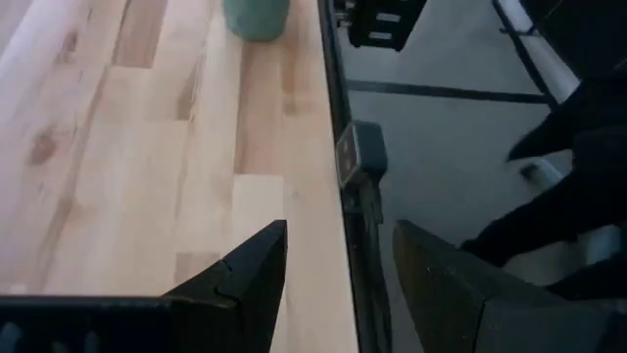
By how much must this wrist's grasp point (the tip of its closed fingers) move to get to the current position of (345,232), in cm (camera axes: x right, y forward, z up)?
(1.6, 16.6, -2.7)

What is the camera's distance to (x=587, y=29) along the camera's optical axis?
1834mm

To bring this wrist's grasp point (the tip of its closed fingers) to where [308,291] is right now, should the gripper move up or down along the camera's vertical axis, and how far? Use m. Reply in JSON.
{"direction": "down", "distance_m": 0.068}

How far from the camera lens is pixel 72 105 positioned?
0.287m

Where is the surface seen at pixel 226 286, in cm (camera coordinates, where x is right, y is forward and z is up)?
(-1.7, 6.2, -2.1)

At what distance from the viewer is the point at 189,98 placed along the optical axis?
314mm

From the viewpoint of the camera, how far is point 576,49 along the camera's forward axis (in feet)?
6.269

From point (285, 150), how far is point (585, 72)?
235.3 centimetres

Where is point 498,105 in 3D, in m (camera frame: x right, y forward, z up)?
(0.995, 1.715, 0.403)

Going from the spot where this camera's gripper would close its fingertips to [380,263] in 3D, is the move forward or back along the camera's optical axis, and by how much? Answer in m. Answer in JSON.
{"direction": "forward", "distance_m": 0.141}

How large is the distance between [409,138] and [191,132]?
1321mm

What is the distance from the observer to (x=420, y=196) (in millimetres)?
1338

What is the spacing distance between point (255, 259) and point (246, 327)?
0.054 ft

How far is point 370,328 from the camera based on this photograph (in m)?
0.240

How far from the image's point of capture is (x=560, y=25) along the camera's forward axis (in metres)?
1.981

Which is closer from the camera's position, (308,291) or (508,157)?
(308,291)

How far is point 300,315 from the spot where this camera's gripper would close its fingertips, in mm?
153

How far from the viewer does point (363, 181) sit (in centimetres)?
26.1

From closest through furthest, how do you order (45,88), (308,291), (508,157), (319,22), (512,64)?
(308,291), (45,88), (319,22), (508,157), (512,64)

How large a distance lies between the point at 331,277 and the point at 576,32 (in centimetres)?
246.8

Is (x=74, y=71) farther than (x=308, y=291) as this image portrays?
Yes

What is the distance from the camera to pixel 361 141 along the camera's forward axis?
0.256m

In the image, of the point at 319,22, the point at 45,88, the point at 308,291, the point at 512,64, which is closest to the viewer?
the point at 308,291

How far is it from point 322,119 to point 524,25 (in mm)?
2544

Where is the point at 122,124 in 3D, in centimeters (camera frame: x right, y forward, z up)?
(-17.5, 28.7, 5.0)

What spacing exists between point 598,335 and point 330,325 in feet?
0.718

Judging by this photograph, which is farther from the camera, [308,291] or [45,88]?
[45,88]
